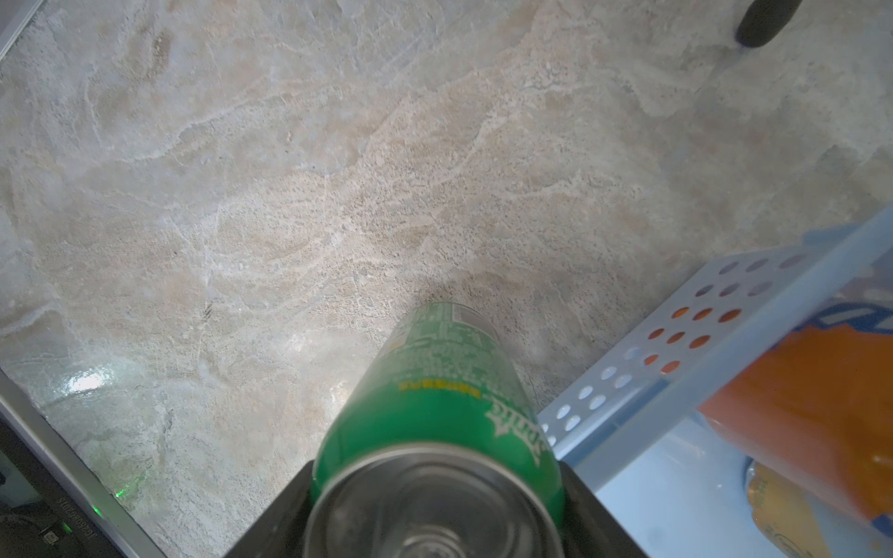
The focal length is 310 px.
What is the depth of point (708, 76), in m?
0.172
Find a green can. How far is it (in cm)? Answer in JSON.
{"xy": [438, 475], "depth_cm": 6.4}
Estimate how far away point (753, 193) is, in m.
0.174
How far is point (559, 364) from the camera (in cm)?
18.6
